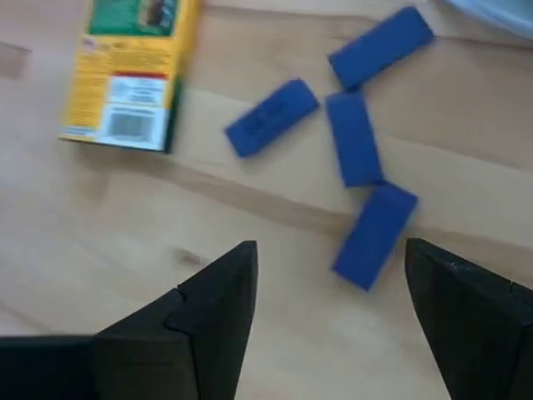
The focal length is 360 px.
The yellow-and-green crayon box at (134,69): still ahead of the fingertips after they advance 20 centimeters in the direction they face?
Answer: no
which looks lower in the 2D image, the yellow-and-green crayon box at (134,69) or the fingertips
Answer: the fingertips
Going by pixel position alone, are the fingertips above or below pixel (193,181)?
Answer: below
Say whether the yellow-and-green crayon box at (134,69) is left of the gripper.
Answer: yes
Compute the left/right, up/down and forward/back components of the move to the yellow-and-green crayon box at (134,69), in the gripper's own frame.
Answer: 11.0 centimeters to the left, 5.2 centimeters up, 12.8 centimeters forward
